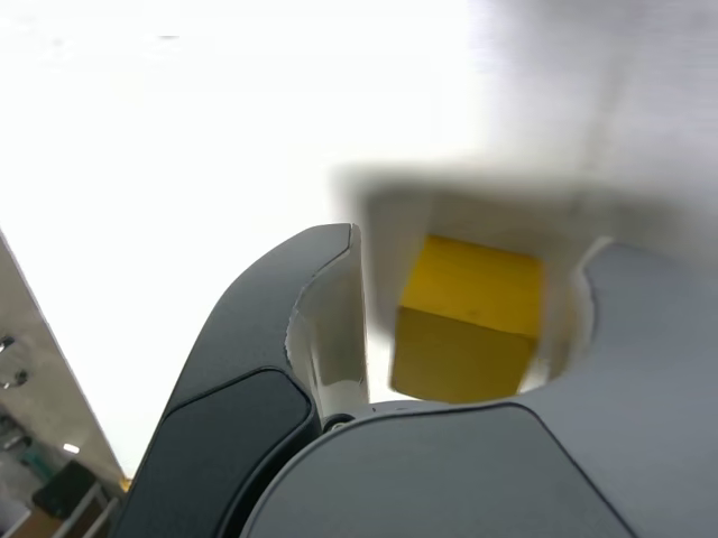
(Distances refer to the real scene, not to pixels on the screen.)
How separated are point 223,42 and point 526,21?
94 mm

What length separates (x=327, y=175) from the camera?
0.16m

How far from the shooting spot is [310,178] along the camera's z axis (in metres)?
0.16

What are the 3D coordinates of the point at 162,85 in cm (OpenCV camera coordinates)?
(-7.2, -6.8, 16.1)

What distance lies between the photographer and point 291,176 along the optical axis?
6.52 inches

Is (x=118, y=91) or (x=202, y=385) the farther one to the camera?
(x=118, y=91)

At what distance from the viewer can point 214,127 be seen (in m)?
0.16

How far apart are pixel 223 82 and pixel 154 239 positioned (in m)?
0.10

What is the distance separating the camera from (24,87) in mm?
185

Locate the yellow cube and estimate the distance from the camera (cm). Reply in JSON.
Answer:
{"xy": [471, 319], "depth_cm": 12.8}

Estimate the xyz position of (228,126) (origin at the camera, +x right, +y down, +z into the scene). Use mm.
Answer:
(-47, -53, 162)

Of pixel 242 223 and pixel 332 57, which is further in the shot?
pixel 242 223

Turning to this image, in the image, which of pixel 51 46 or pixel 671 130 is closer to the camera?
pixel 671 130

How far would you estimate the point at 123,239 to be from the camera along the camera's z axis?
0.22 m

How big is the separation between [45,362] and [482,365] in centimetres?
262.0

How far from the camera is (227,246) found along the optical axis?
7.84 inches

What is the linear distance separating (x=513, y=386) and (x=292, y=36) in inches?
5.04

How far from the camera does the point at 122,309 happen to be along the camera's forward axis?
261 millimetres
